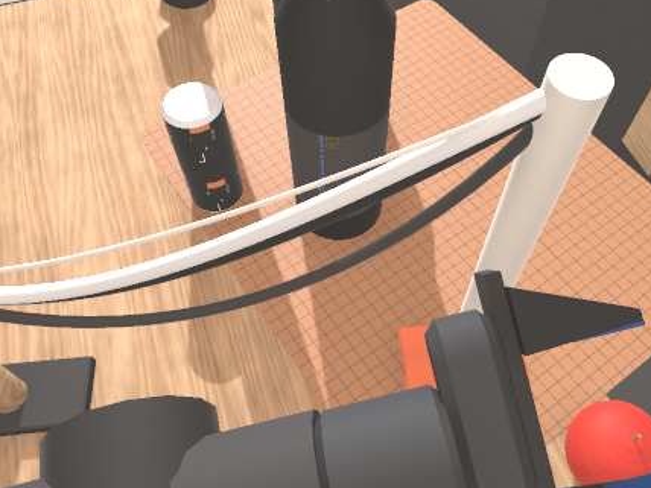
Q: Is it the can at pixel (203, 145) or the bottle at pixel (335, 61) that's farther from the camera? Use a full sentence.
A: In terms of distance to the camera, between the can at pixel (203, 145) and the bottle at pixel (335, 61) the larger belongs to the can.
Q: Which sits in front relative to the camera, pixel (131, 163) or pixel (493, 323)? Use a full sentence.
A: Of pixel (131, 163) and pixel (493, 323), the lower depth value goes to pixel (493, 323).
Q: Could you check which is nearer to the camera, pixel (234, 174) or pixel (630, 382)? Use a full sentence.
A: Comparing how far pixel (234, 174) and pixel (630, 382) are from the camera, the nearer is pixel (234, 174).
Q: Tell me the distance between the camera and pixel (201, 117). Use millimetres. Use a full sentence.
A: The distance from the camera to pixel (201, 117) is 527 mm.
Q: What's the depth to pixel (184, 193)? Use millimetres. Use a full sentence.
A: The image puts pixel (184, 193) at a depth of 653 mm.
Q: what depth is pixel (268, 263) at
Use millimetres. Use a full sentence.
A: Looking through the camera, pixel (268, 263) is about 606 mm away.
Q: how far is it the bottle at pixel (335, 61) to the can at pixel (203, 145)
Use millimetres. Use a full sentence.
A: Going straight from the bottle at pixel (335, 61) to the can at pixel (203, 145) covers 175 mm.
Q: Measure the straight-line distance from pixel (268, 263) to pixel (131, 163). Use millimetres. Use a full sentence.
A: The actual distance between pixel (268, 263) and pixel (131, 163) is close to 198 mm.
